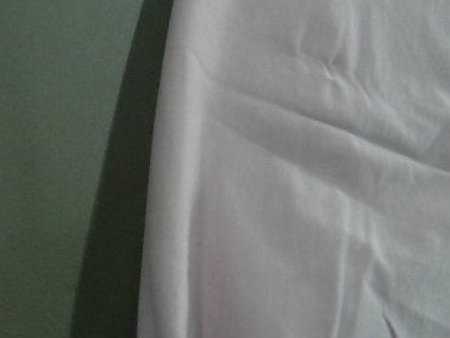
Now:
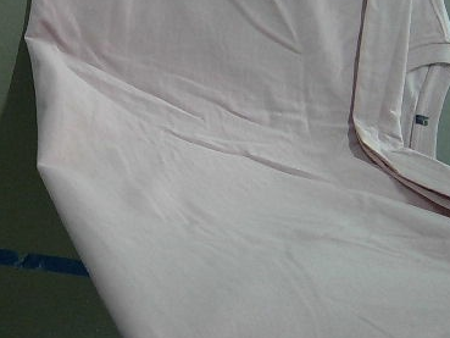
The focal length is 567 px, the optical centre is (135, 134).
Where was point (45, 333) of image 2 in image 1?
out of view
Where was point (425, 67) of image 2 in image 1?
out of view
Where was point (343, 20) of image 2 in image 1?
out of view
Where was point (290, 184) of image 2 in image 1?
out of view
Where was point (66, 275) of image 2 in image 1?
out of view
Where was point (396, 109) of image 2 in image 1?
out of view
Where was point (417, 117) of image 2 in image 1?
out of view
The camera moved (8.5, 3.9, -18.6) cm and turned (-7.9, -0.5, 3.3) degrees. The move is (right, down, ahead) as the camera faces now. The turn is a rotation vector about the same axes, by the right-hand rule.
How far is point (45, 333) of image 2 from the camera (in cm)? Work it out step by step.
In image 1: out of view, so can't triangulate
Depth by eye: about 37.3 cm
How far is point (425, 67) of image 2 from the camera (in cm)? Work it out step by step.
In image 1: out of view, so can't triangulate
Depth by eye: about 46.3 cm
